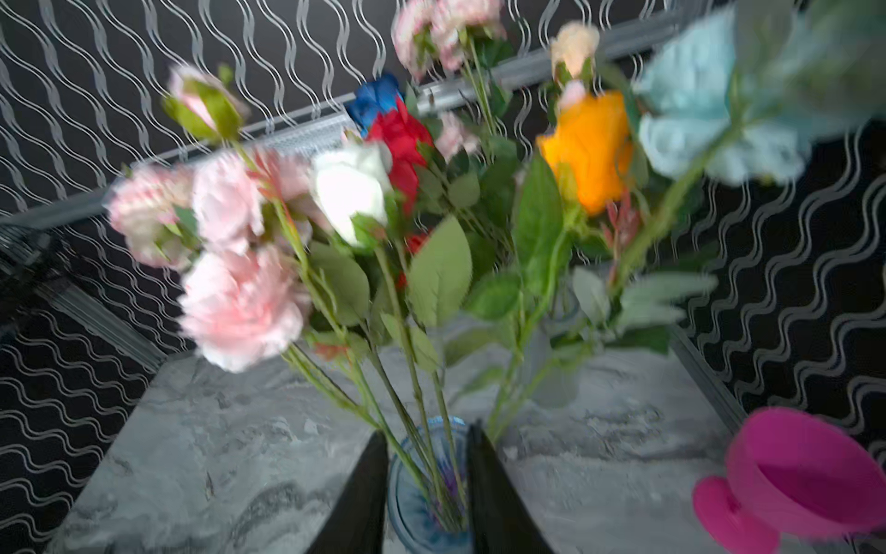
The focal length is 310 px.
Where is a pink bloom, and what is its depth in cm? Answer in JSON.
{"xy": [244, 301], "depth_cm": 17.0}
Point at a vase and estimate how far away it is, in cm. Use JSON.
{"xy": [422, 535], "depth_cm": 25.2}
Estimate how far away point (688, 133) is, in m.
0.13
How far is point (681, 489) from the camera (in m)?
0.39
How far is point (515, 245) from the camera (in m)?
0.18
